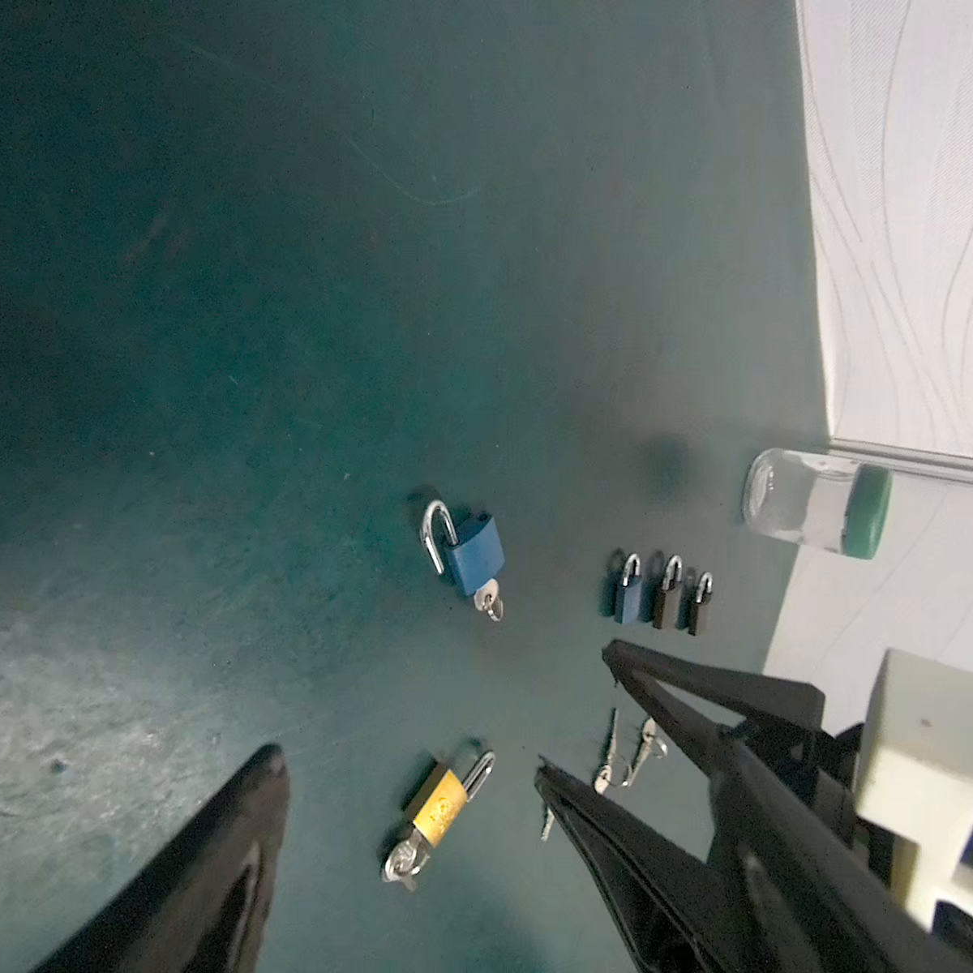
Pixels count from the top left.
<question>Tell me whether the small blue padlock at [476, 559] is left or right of the black padlock at [670, 585] in the image. Format: JSON</question>
<answer>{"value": "left"}</answer>
<question>Advancing 140 mm: do the gripper fingertips pass the black padlock at [670, 585]? Format: JSON</question>
<answer>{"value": false}</answer>
<question>To get to the small blue padlock at [476, 559], which way along the depth axis does the black padlock at [670, 585] move, closer to the camera or farther from it? Format: JSON</question>
<answer>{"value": "closer"}</answer>
